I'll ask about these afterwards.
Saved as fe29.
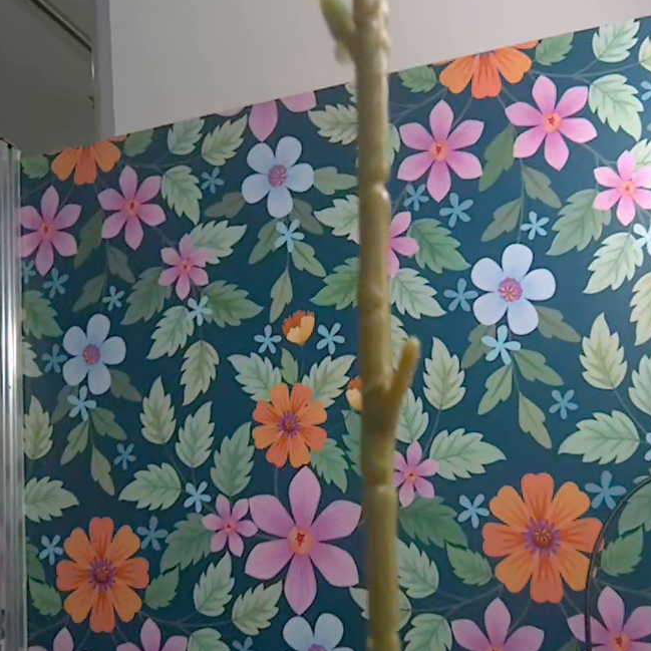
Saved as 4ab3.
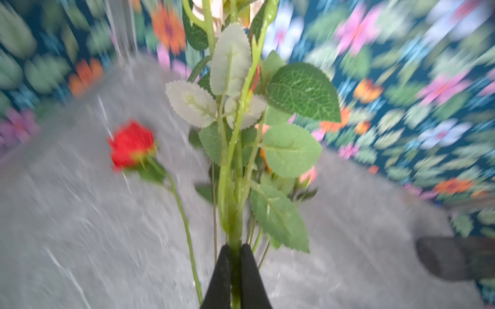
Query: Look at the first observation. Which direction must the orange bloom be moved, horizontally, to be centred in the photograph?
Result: Left
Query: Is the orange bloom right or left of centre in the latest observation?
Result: Right
